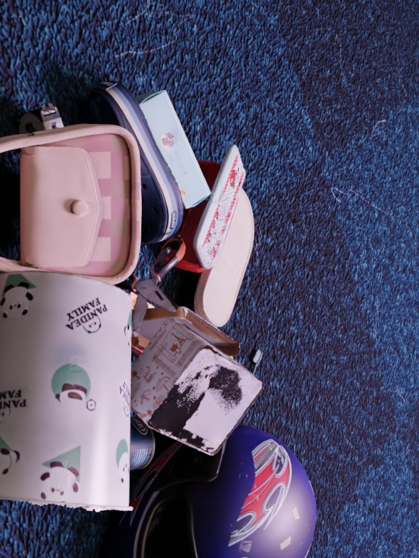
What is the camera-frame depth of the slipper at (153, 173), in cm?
102.7
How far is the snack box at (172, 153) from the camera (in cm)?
106.0
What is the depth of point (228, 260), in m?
1.173
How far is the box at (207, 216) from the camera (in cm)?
112.8
